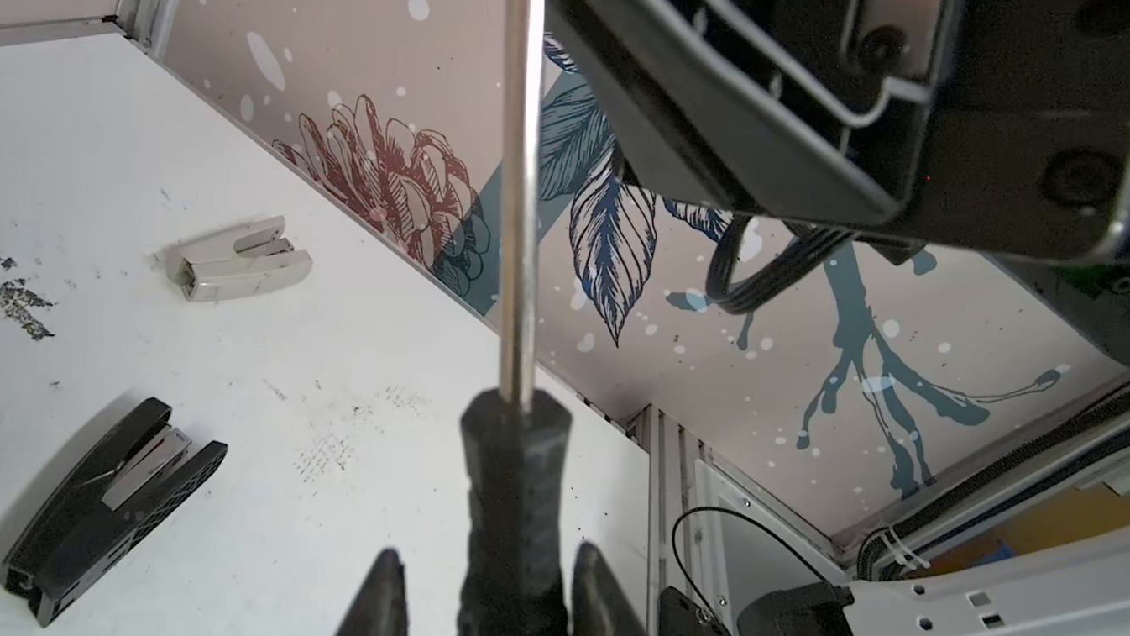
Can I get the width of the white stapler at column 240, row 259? 55mm
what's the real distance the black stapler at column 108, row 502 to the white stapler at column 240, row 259 188mm
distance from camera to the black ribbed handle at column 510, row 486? 77mm
